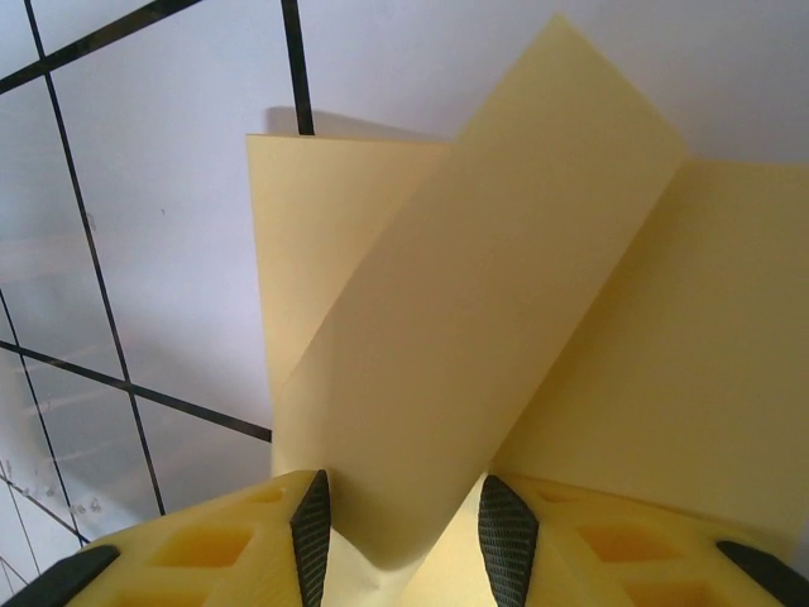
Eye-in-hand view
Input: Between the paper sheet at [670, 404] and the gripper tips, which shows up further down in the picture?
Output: In the picture, the gripper tips appear further down.
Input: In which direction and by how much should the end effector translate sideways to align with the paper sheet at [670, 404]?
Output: Around 3.4 cm right.
